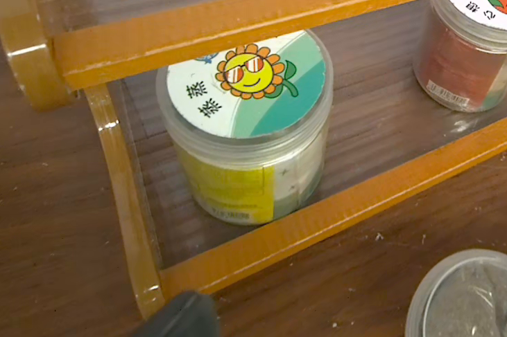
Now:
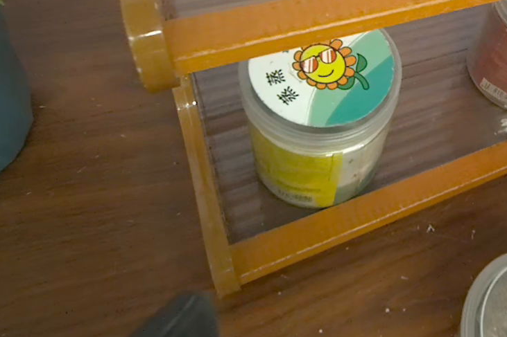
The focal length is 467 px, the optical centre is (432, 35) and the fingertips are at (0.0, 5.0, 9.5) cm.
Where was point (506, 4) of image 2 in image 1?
[443, 2]
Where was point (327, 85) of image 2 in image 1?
[253, 94]
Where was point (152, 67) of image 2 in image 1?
[37, 83]
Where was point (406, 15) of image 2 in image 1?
[325, 16]
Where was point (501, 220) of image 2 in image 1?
[452, 222]
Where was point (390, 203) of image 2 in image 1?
[334, 213]
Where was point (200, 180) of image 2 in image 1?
[126, 203]
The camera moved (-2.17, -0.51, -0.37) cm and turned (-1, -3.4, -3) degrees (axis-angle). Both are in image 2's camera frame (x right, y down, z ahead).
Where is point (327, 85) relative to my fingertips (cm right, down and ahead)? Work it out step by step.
Match in image 1: (253, 94)
Lens distortion: small
Corrected for the turn = (253, 94) rotated by (1, 3.4, 3) degrees = (282, 76)
Shift in x = 282 − 327 = -45 px
Pixels from centre = 282 − 432 = -150 px
Depth = (focal length × move right − pixels from centre × move ahead) / shift = (467 × (-2.17) − (-150) × (-0.37)) / (-45) = (-1013.39 − 55.5) / (-45) = -1068.89 / (-45) = 23.8 cm
Right of the camera ≈ -5.4 cm
Down from the camera ≈ 2.4 cm
Offset = (right, down, depth) − fingertips = (-5.4, 2.4, 23.8) − (0.0, 5.0, 9.5) = (-5.4, -2.6, 14.3) cm
Between the fingers? no
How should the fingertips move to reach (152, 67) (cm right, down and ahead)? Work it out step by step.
Match in image 1: (37, 83)
Lens distortion: small
Corrected for the turn = (37, 83) rotated by (1, 3.4, 3) degrees = (81, 54)
Shift in x = 81 − 152 = -71 px
Pixels from centre = 81 − 432 = -351 px
Depth = (focal length × move right − pixels from centre × move ahead) / shift = (467 × (-2.17) − (-351) × (-0.37)) / (-71) = (-1013.39 − 129.87) / (-71) = -1143.26 / (-71) = 16.1 cm
Right of the camera = (x − centre x) × depth / focal length = (152 − 432) × 16.1 / 467 = -9.7 cm
Down from the camera = (y − centre y) × depth / focal length = (67 − 35) × 16.1 / 467 = 1.1 cm
Offset = (right, down, depth) − fingertips = (-9.7, 1.1, 16.1) − (0.0, 5.0, 9.5) = (-9.7, -3.9, 6.6) cm
Between the fingers? no
